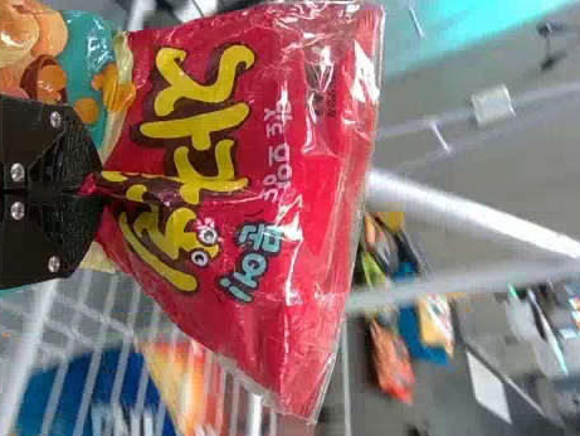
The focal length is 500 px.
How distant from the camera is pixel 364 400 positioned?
115.1cm

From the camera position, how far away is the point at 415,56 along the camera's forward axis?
200.2 centimetres

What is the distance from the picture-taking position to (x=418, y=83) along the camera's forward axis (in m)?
1.954

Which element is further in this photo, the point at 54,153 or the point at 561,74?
the point at 561,74

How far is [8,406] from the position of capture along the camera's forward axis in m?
0.280

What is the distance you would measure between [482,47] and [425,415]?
130.3 cm

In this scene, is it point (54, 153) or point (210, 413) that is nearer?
point (54, 153)

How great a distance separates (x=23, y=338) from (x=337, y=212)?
0.237 meters

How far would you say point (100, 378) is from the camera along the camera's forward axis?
425 mm

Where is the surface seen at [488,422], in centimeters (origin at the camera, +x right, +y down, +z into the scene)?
(210.3, 216.9, 545.0)

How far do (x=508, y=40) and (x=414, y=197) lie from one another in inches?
68.13

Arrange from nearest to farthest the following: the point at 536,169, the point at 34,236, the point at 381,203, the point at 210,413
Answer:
1. the point at 34,236
2. the point at 381,203
3. the point at 210,413
4. the point at 536,169

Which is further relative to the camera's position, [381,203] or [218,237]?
[381,203]

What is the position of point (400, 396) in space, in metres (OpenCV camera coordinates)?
(0.279, 0.450, 1.291)

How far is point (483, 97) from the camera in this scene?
1699mm

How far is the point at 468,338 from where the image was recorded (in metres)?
5.769

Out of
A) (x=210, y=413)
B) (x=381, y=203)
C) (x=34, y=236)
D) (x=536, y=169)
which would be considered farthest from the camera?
(x=536, y=169)

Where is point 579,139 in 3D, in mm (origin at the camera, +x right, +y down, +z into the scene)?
(882, -242, 1527)

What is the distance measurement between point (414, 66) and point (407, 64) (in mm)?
35

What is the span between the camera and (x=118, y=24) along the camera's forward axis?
1907 mm

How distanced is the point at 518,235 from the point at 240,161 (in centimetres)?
27.9

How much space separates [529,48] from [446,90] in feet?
1.003

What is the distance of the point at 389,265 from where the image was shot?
4.759ft
